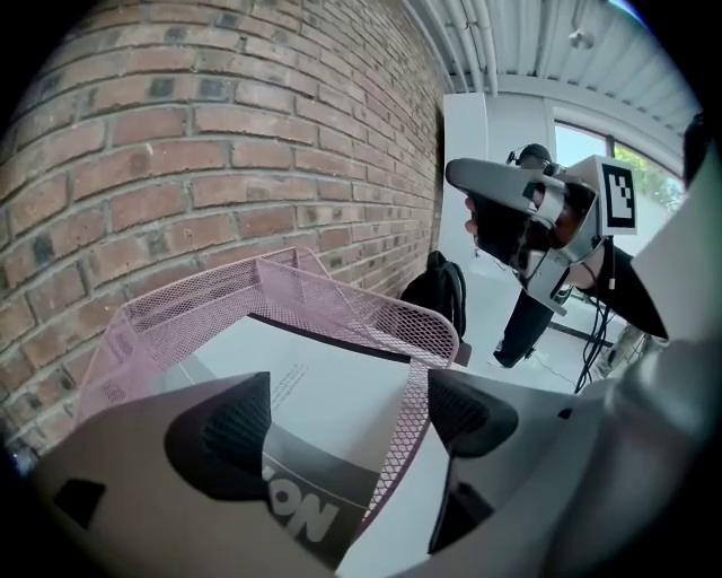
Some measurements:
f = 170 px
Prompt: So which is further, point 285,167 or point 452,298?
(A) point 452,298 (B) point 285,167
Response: A

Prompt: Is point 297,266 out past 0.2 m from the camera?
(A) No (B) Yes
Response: B

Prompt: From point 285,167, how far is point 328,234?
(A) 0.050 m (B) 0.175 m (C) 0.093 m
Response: B

